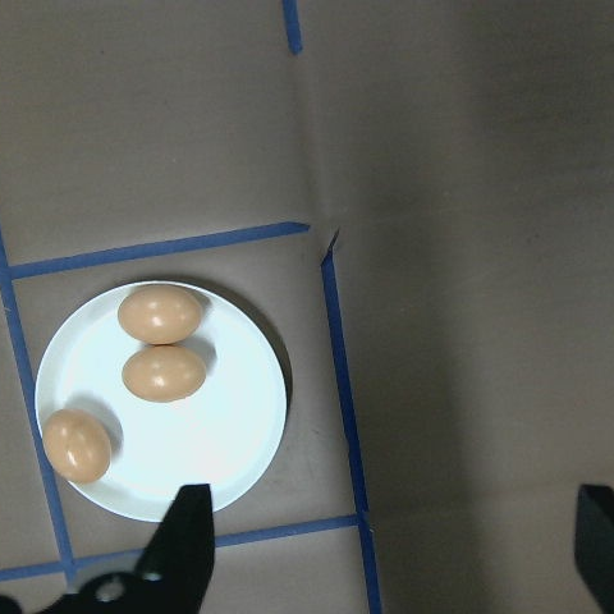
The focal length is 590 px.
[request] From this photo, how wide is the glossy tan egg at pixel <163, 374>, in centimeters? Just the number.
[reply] 3.8
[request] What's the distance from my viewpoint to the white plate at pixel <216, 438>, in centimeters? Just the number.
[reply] 45.5
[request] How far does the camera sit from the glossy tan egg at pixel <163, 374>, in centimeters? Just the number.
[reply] 40.6
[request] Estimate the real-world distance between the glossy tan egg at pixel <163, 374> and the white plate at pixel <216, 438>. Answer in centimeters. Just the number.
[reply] 7.8
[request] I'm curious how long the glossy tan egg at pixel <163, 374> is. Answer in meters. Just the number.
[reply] 0.056
